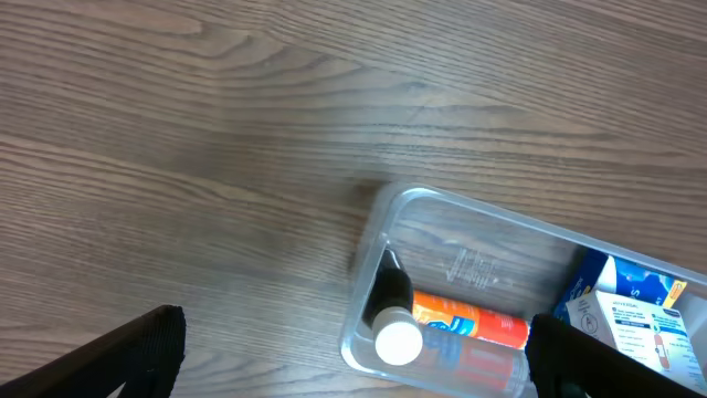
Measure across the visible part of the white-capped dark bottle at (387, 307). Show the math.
Physical size: about 3.2 cm
Opposite edges: (364, 312), (411, 303)
Apparent size = sqrt((411 - 364)^2 + (312 - 303)^2) = 48 px
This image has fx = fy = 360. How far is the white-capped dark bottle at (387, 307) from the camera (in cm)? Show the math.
Distance from the camera = focal length * physical size / apparent size = 360 * 3.2 / 48 = 24.0 cm
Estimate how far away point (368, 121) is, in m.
0.31
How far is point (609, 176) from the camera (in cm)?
33.5
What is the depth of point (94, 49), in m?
0.28
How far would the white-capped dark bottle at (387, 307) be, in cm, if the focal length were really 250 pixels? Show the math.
Distance from the camera = focal length * physical size / apparent size = 250 * 3.2 / 48 = 16.7 cm
